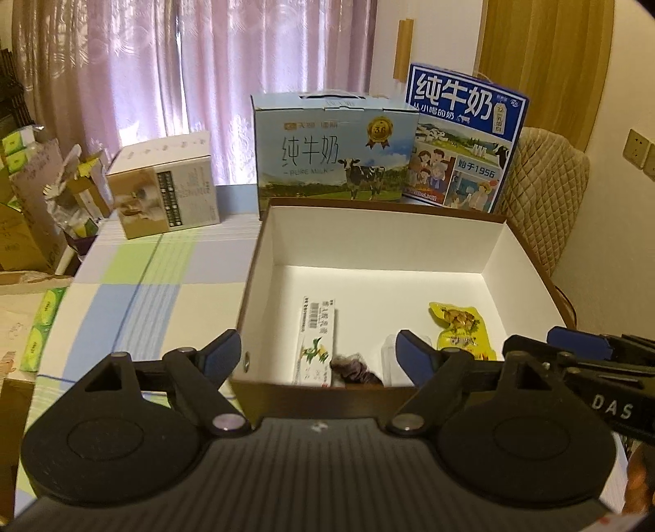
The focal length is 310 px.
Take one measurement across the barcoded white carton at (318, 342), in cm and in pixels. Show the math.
True size ≈ 3.8 cm
Opposite edges: (298, 340), (333, 344)
Apparent size = sqrt((333 - 298)^2 + (344 - 340)^2) = 35 px
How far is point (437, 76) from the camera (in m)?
0.444
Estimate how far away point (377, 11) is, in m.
0.954
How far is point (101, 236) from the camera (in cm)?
47.4
